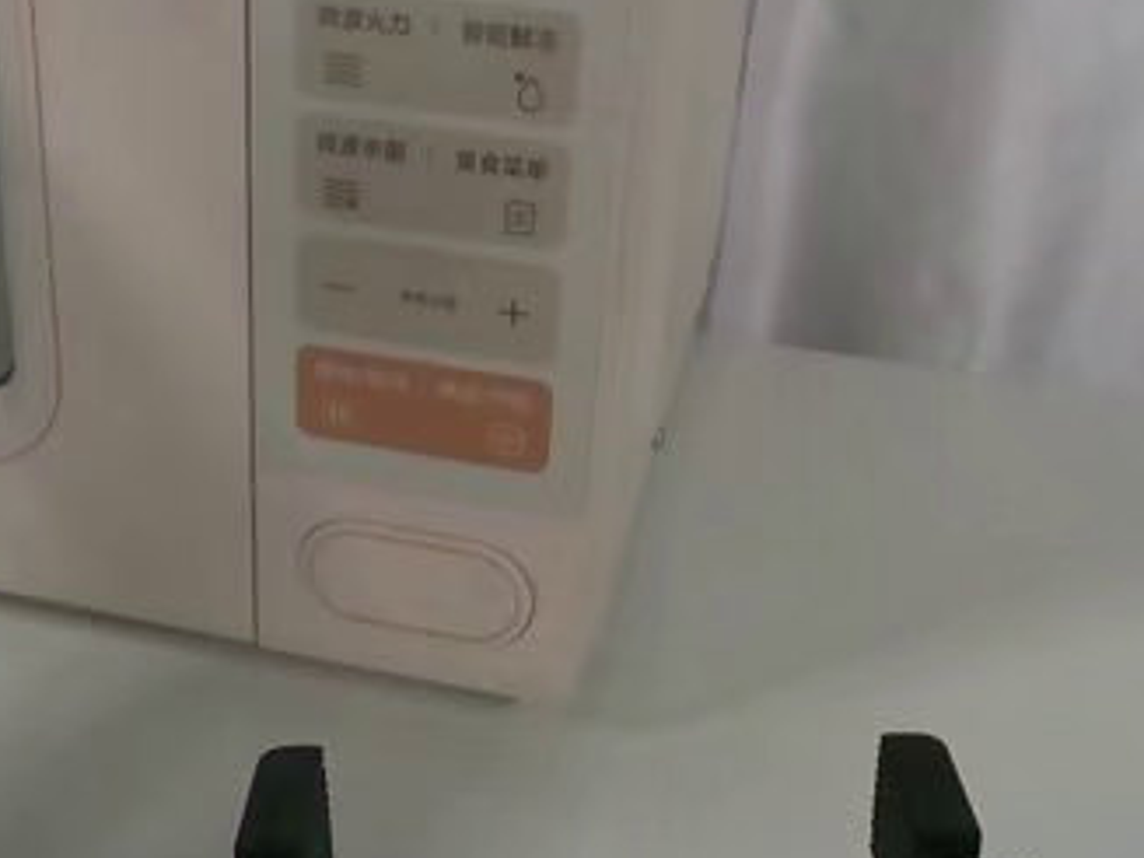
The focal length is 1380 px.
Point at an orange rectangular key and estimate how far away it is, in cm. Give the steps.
Position in the image: (425, 414)
Endpoints: (300, 388), (552, 430)
Size in pixels = sqrt((552 - 300)^2 + (430 - 388)^2) = 255 px
Real size ≈ 5.8 cm
Distance from the camera = focal length * real size / size in pixels = 1380 * 5.8 / 255 = 31.4 cm
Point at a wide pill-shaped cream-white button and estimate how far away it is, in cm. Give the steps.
Position in the image: (425, 583)
Endpoints: (302, 563), (533, 603)
Size in pixels = sqrt((533 - 302)^2 + (603 - 563)^2) = 234 px
Real size ≈ 5.6 cm
Distance from the camera = focal length * real size / size in pixels = 1380 * 5.6 / 234 = 33.0 cm
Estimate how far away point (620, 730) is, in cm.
34.7
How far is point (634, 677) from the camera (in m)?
0.37
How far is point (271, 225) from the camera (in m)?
0.30
